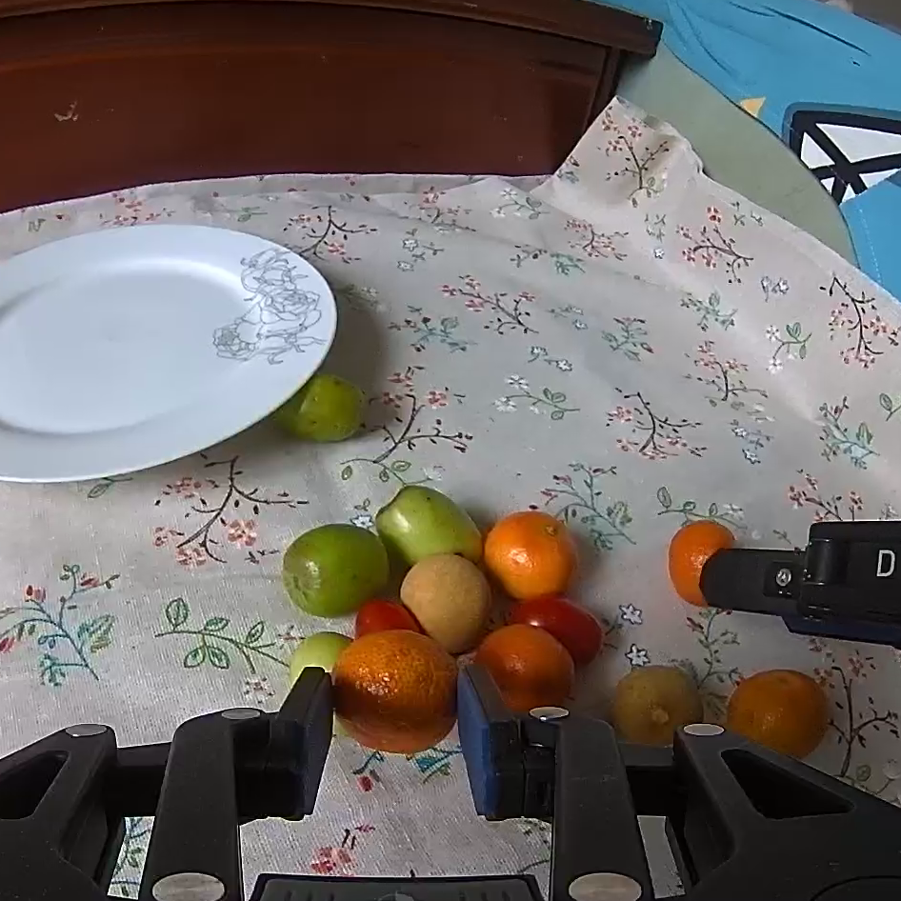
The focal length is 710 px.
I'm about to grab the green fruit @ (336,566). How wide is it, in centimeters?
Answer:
3.4 cm
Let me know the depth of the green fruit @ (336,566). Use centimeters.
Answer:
21.7 cm
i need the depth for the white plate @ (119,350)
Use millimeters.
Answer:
300 mm
